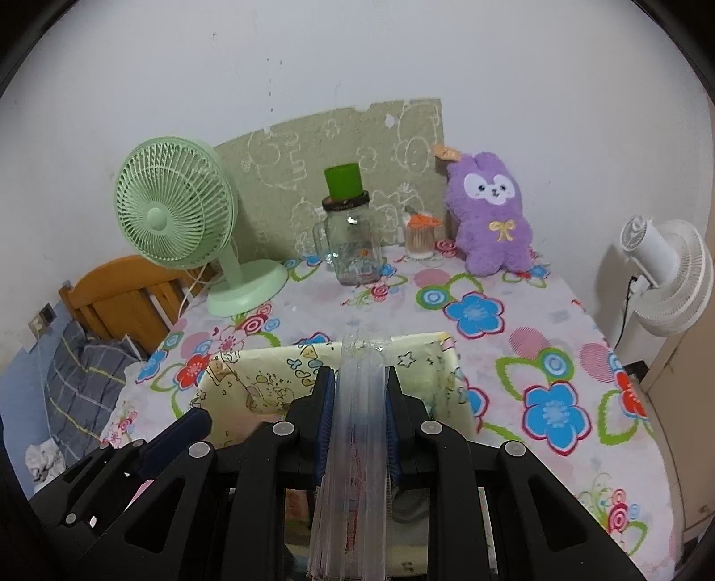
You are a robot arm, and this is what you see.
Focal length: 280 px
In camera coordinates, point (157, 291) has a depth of 63.4 cm.
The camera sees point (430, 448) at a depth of 7.1 cm.
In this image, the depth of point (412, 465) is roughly 6.8 cm.
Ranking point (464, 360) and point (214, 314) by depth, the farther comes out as point (214, 314).
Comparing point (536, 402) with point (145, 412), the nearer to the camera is point (536, 402).
